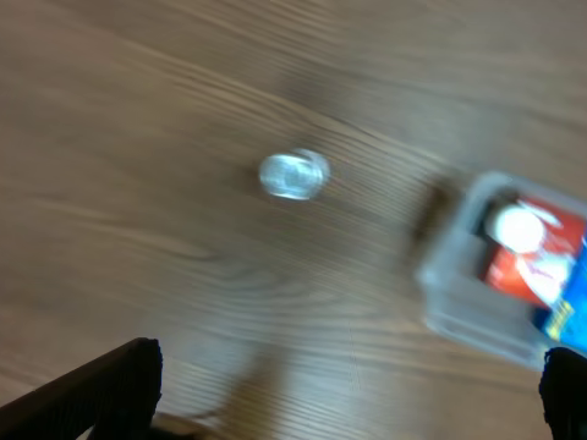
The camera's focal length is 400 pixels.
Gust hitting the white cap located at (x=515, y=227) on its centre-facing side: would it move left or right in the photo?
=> right
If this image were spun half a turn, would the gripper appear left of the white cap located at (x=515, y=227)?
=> no
